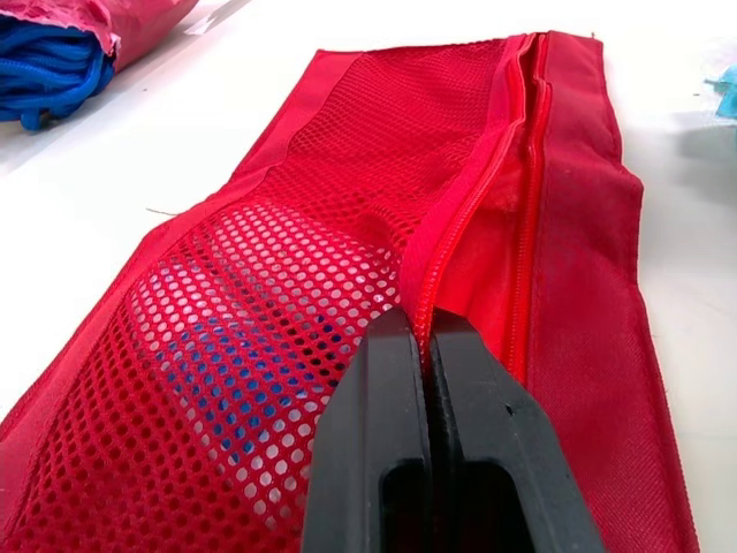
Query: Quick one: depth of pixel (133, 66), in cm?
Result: 37.9 cm.
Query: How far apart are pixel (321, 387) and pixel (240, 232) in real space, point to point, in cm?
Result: 6.7 cm.
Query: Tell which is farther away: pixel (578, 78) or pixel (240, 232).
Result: Pixel (578, 78).
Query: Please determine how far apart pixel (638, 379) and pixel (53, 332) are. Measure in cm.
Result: 18.5 cm.
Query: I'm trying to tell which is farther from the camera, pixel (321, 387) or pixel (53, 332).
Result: Pixel (53, 332).
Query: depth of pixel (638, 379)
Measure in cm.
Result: 11.4 cm.
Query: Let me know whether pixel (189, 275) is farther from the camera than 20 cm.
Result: No.
